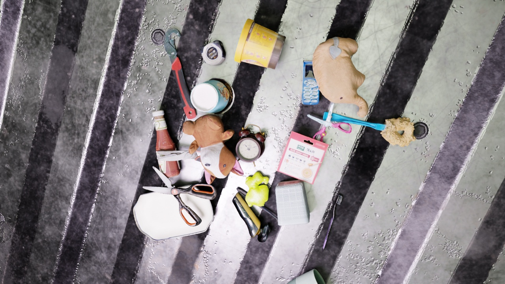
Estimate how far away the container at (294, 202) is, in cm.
105.2
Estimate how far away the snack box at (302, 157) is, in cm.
104.6
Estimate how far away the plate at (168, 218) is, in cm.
115.5
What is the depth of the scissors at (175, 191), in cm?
109.8
